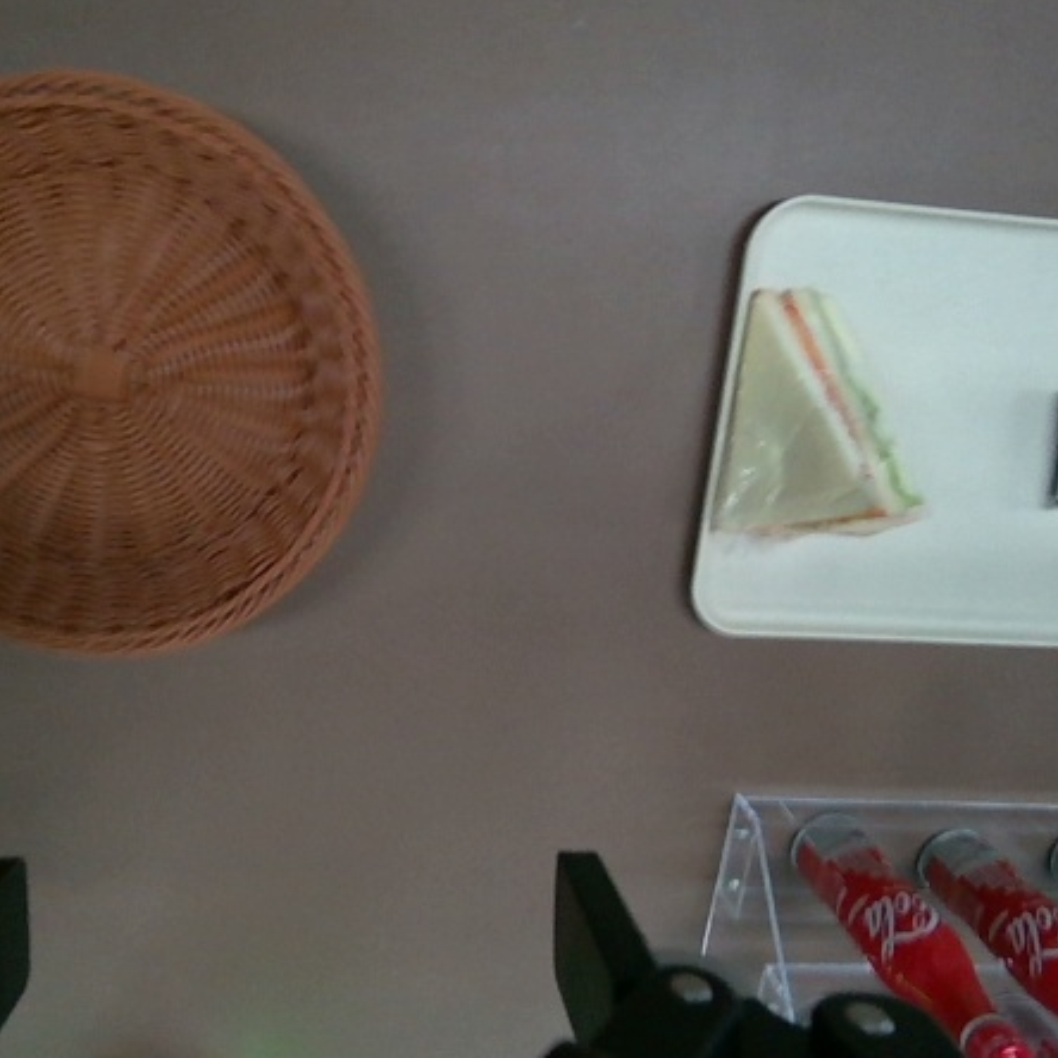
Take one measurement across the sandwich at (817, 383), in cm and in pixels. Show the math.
Real span ≈ 14.3 cm
Edges: (817, 291), (817, 532)
Span in the image = 532 - 291 = 241 px
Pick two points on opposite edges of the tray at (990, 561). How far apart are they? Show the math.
Real span ≈ 27.3 cm
Edges: (933, 641), (948, 210)
Span in the image = √((948 - 933)² + (641 - 210)²) = 431 px
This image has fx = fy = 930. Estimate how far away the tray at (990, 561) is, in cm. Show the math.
Distance from the camera = focal length × real span / span in the image = 930 × 27.3 / 431 = 58.9 cm
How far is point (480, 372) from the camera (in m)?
0.534
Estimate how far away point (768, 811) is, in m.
0.632
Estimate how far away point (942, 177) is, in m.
0.527
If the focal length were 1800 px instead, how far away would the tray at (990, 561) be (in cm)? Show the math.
Distance from the camera = focal length × real span / span in the image = 1800 × 27.3 / 431 = 114.0 cm
